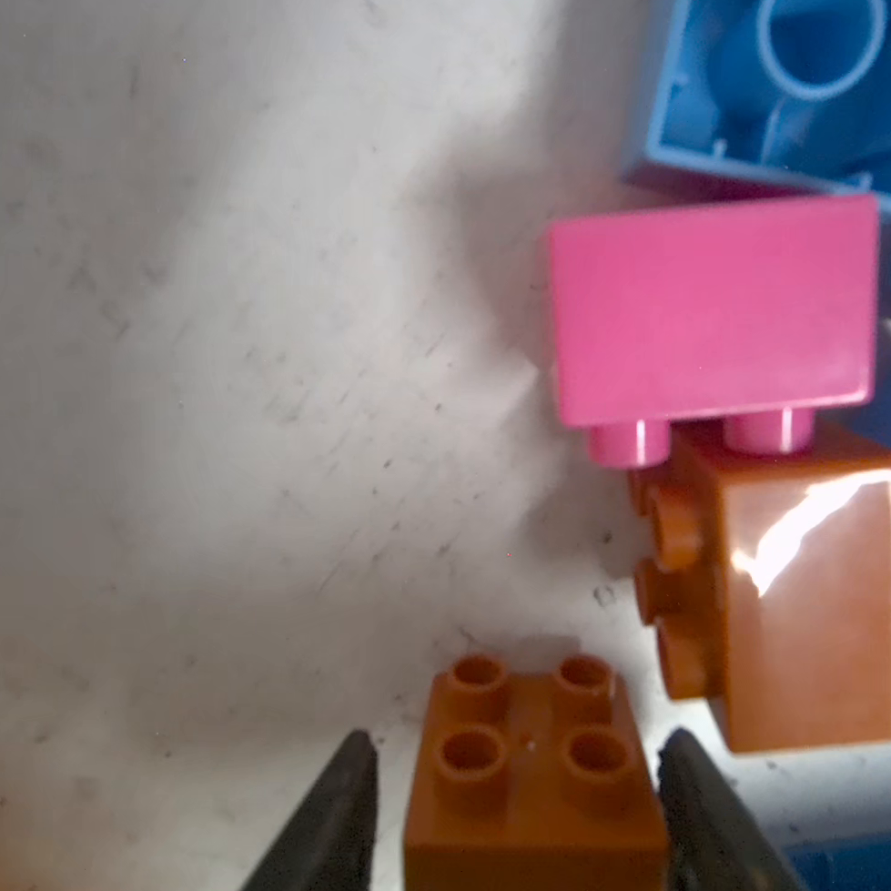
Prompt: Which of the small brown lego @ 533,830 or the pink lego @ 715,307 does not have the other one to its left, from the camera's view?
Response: the small brown lego

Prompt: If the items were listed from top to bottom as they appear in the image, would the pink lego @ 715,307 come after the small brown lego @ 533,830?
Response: no

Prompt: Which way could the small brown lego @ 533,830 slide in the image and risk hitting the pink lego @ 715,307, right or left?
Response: right

